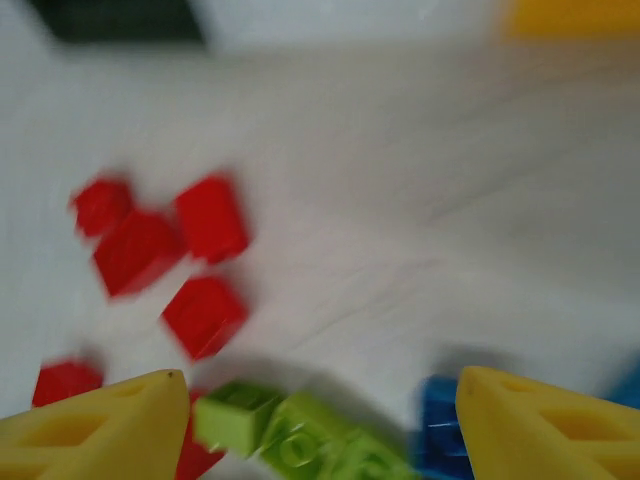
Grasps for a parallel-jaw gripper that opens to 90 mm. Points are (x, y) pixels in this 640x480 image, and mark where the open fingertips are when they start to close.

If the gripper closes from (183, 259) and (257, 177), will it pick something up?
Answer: No

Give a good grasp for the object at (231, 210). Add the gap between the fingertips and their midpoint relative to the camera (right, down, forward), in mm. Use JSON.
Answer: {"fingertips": [[182, 185], [259, 258]], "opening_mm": 66, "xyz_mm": [-52, -12, 214]}

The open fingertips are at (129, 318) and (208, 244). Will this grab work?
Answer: No

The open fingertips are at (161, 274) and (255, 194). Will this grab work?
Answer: No

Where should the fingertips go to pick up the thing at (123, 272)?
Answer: [[134, 307], [155, 199]]

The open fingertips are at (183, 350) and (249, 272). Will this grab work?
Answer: Yes

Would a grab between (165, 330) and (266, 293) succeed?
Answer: Yes

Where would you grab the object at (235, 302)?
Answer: [[201, 265], [246, 346]]

